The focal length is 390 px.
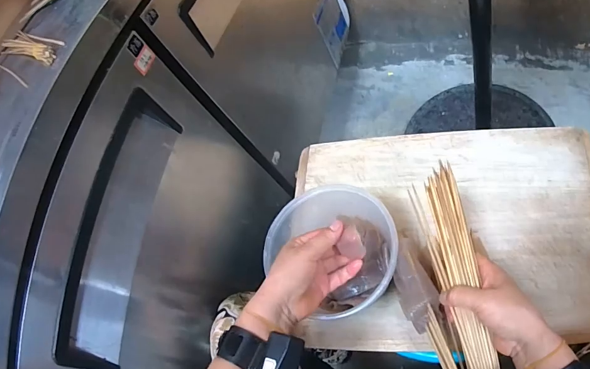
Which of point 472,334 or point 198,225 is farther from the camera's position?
point 198,225

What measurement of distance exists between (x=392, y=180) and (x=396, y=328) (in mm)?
226

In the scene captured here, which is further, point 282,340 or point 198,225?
point 198,225

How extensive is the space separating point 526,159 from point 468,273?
27.2cm

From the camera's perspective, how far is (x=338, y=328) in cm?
52.4

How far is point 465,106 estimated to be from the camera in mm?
974

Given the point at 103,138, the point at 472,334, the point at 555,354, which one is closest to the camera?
the point at 555,354

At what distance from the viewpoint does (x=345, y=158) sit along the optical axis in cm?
63.9

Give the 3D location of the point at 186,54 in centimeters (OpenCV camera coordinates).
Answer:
(-15.9, -17.8, 50.6)

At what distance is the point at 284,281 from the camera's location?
37.7 centimetres

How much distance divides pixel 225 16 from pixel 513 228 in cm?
54.3

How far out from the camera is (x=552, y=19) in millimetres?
893

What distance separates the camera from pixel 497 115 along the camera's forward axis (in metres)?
0.909

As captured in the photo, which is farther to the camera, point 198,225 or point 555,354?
point 198,225

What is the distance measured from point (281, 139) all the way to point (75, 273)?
1.620 feet

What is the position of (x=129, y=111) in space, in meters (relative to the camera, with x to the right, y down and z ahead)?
(-0.200, -0.086, 0.426)

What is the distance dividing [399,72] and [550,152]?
2.454 ft

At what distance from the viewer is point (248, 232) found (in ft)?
2.266

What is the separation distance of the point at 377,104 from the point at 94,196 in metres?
0.933

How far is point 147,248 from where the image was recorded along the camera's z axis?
46.7 cm

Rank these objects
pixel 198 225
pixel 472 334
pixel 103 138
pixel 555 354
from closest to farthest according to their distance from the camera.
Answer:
pixel 555 354 < pixel 472 334 < pixel 103 138 < pixel 198 225

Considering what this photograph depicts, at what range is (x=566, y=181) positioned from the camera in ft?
1.546

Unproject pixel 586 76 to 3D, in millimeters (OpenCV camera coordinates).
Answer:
(880, -372, 928)
